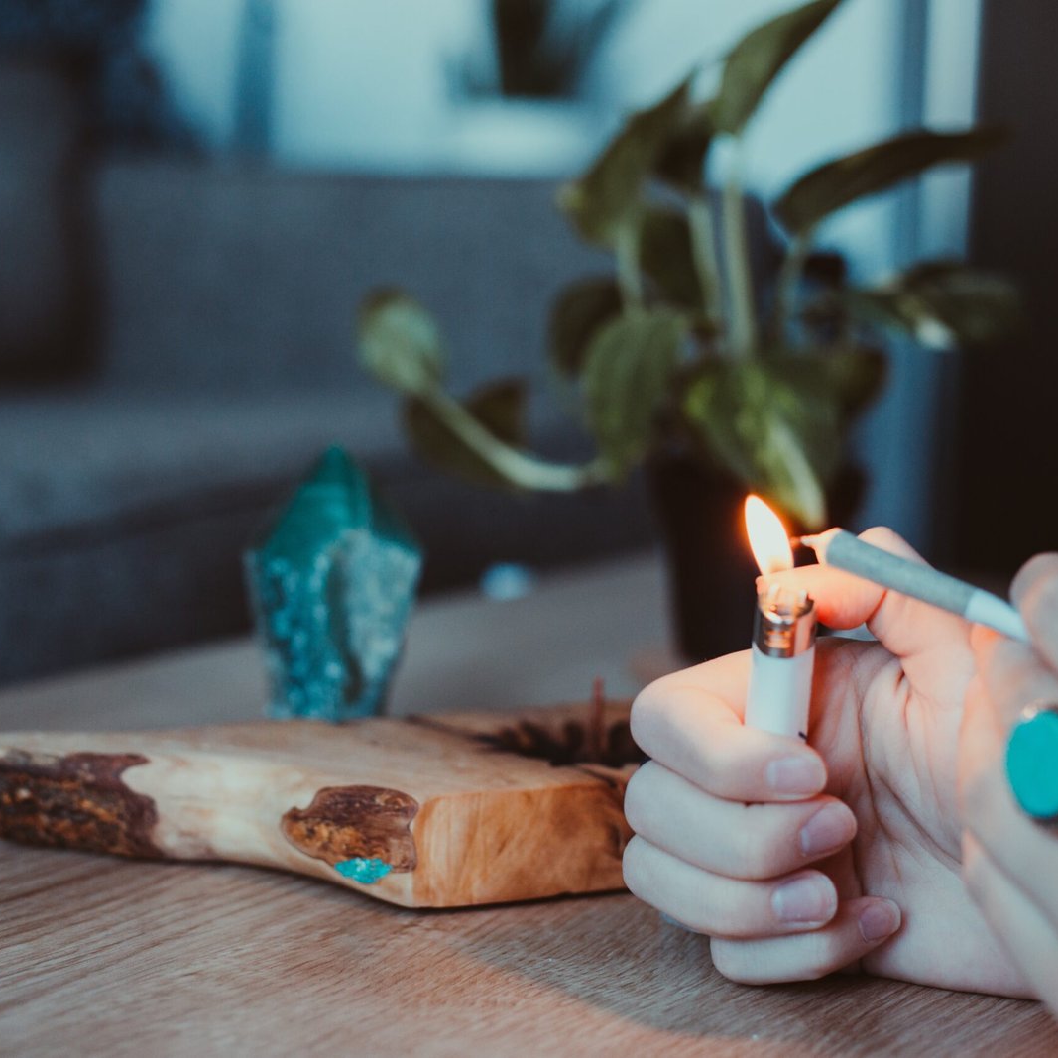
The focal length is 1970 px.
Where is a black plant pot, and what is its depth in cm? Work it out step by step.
Pixel: (715, 550)
Opposite edges: (690, 661), (730, 476)
Size in the image = √((730 − 690)² + (661 − 476)²) = 189 px
Actual size ≈ 7.3 cm
Depth = focal length × actual size / size in the image = 1970 × 7.3 / 189 = 76.1 cm
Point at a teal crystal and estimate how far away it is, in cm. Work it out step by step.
Pixel: (333, 594)
Opposite edges: (323, 717), (342, 451)
Size in the image = √((342 − 323)² + (717 − 451)²) = 267 px
Actual size ≈ 8.5 cm
Depth = focal length × actual size / size in the image = 1970 × 8.5 / 267 = 62.7 cm
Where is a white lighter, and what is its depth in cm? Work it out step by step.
Pixel: (778, 634)
Opposite edges: (757, 497), (785, 732)
Size in the image = √((785 − 757)² + (732 − 497)²) = 237 px
Actual size ≈ 5.3 cm
Depth = focal length × actual size / size in the image = 1970 × 5.3 / 237 = 44.1 cm
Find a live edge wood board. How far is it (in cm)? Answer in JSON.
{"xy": [320, 798], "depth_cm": 51.1}
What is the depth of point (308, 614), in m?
0.624
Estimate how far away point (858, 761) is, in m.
0.480
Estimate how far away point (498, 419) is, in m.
0.817
